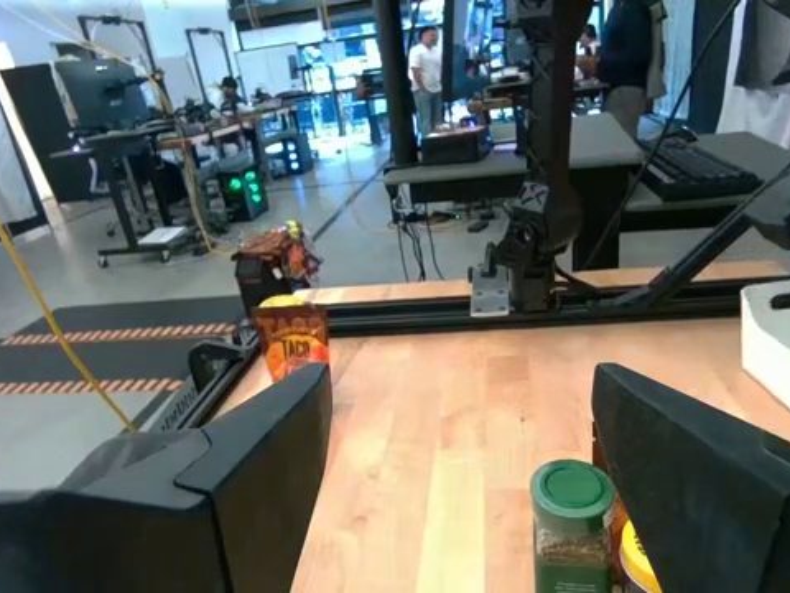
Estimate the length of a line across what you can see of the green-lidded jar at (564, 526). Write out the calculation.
Actual size ≈ 3.7 cm
Opposite edges: (534, 526), (606, 526)
Apparent size = 606 − 534 = 72 px
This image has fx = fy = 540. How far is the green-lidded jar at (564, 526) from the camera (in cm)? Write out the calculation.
Depth = focal length × actual size / apparent size = 540 × 3.7 / 72 = 27.8 cm
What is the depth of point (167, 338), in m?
3.050
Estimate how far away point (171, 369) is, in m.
2.703
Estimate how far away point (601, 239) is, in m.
0.928
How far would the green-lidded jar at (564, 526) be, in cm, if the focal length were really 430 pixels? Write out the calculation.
Depth = focal length × actual size / apparent size = 430 × 3.7 / 72 = 22.1 cm
